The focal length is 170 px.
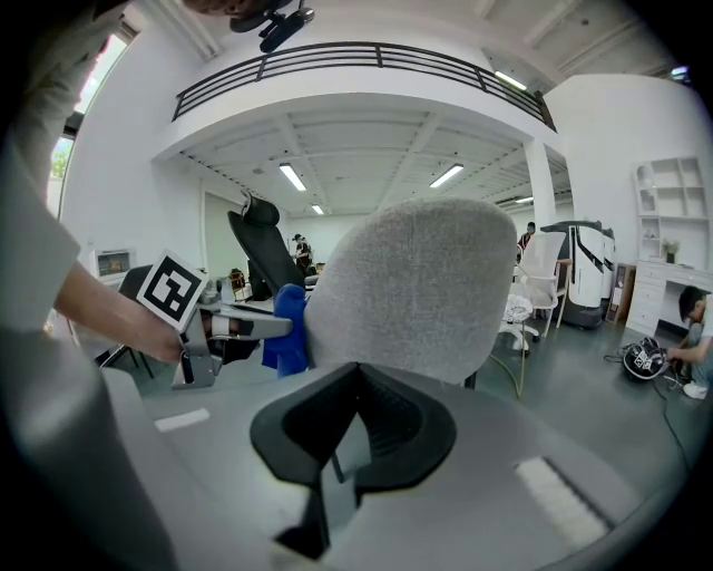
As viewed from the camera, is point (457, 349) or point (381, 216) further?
point (457, 349)

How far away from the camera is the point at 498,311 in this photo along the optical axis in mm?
200

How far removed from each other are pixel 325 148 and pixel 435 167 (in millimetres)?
2364

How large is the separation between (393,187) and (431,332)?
4826 mm

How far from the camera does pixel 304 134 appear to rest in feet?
6.473

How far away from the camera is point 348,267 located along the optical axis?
16.8cm

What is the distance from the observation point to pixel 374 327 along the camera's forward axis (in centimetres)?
18.3

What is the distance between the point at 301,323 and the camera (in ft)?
0.792

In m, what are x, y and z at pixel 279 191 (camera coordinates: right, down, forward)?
(-2.213, -2.610, 4.146)

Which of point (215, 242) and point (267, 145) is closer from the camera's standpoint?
point (267, 145)

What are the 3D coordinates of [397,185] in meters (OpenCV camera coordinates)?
(1.032, -2.578, 3.997)

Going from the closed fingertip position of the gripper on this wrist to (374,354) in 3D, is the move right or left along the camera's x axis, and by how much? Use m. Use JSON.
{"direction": "right", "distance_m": 0.028}

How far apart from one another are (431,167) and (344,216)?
3.031m

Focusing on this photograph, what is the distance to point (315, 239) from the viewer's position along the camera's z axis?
5.255 meters

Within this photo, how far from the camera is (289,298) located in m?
0.245

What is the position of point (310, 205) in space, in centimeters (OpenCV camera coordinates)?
(-148.8, -245.2, 490.1)

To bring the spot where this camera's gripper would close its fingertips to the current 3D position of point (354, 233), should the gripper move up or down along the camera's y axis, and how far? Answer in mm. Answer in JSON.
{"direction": "up", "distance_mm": 101}

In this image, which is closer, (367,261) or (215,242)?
(367,261)

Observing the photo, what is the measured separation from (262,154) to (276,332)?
11.542 ft

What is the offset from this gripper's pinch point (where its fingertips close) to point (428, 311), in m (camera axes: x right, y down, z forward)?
(0.081, -0.024, 0.061)

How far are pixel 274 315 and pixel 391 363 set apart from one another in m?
0.177

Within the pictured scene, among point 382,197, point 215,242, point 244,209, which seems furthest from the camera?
point 382,197

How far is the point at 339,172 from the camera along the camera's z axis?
11.136ft

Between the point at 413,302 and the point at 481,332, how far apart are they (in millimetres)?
126

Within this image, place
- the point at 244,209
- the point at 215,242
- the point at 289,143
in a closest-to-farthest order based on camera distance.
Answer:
the point at 244,209 → the point at 289,143 → the point at 215,242

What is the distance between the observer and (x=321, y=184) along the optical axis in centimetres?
394.5

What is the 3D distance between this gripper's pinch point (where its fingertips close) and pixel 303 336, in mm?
158
